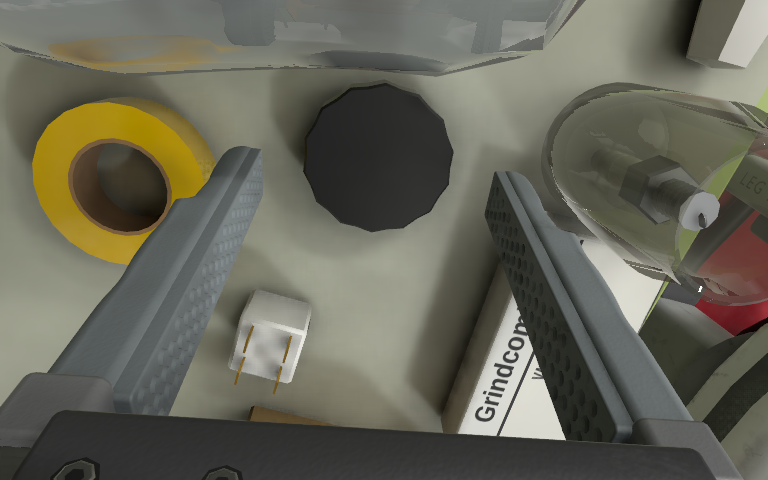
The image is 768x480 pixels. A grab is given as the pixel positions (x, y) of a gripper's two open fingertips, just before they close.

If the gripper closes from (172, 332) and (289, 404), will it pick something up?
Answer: No

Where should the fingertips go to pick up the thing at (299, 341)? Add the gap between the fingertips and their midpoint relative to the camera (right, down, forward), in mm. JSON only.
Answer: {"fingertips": [[217, 314], [327, 343]], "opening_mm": 51, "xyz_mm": [-50, 40, 228]}

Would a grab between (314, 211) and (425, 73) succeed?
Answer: Yes

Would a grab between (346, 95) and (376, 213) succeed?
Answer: No

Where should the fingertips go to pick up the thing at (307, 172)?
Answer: [[279, 160], [476, 146]]

